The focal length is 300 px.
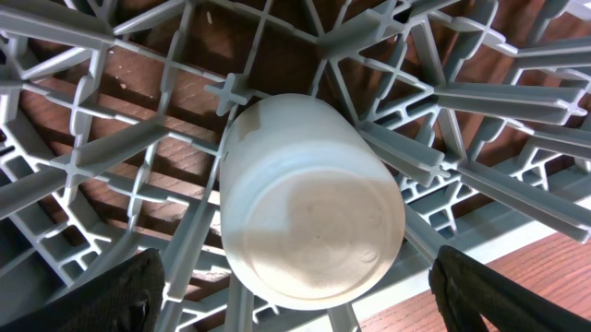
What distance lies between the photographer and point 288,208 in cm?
8.4

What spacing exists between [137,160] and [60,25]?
8.8 cm

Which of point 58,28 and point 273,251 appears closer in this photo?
point 273,251

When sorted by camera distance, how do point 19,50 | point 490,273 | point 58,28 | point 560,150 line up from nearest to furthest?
1. point 490,273
2. point 58,28
3. point 19,50
4. point 560,150

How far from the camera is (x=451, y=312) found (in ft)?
0.275

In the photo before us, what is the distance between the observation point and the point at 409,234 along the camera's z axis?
0.158 meters

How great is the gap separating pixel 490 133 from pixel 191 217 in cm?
18.3

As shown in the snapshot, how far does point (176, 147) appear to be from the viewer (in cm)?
18.7

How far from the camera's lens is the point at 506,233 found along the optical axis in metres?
0.195

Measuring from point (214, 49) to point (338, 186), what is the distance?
128 millimetres

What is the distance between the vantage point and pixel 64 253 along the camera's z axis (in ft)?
0.613

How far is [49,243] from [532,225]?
30.5 cm

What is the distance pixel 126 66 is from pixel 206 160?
0.228ft

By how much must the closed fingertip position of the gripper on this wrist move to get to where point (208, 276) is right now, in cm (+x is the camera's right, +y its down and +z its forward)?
(-6.0, 4.5, 11.9)

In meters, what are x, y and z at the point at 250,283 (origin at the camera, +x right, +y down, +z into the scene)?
(-0.013, 0.036, 0.091)

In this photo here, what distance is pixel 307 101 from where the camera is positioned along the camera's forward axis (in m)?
0.143

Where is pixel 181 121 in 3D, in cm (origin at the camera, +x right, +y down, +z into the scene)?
(-6.7, -2.6, 18.2)

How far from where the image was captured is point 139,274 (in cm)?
8.0

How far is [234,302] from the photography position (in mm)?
166

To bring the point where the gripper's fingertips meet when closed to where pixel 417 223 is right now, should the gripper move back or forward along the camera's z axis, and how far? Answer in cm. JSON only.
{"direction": "forward", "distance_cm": 6.3}

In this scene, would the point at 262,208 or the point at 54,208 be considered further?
the point at 54,208

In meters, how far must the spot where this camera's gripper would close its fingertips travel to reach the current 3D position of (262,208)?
0.026

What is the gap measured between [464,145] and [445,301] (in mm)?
131

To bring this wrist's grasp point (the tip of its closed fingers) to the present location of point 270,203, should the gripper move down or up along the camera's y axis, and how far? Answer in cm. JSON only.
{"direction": "up", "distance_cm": 2.4}

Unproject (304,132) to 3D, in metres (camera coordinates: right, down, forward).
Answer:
(0.004, -0.010, 0.096)

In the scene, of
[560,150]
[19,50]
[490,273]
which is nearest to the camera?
[490,273]

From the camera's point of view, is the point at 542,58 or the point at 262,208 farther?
the point at 542,58
